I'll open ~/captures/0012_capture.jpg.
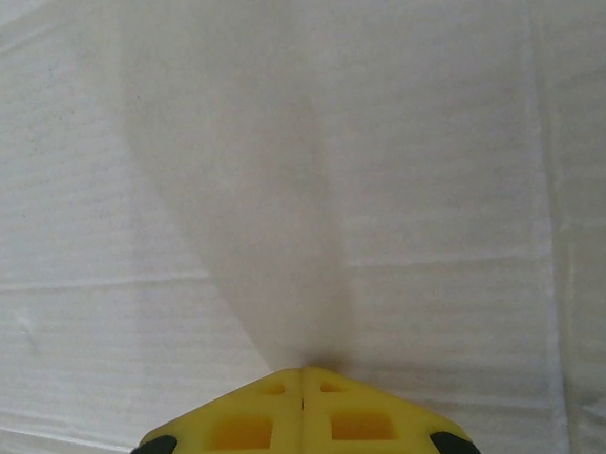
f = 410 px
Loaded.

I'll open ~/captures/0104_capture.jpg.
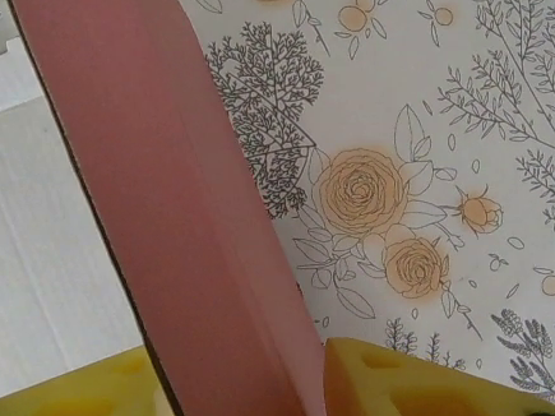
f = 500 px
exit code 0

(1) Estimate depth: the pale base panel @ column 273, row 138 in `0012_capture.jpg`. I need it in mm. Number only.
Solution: 90
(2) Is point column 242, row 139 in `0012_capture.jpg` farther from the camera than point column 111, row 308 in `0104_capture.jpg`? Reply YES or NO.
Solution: NO
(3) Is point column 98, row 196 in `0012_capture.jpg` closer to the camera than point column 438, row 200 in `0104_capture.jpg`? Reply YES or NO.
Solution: YES
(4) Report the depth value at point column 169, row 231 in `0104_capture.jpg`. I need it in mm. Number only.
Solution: 68
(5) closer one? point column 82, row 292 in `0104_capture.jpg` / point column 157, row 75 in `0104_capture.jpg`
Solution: point column 157, row 75 in `0104_capture.jpg`
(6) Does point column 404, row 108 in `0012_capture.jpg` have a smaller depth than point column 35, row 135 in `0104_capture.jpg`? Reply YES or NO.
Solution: YES
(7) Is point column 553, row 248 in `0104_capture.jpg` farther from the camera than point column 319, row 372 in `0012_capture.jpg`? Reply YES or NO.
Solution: YES
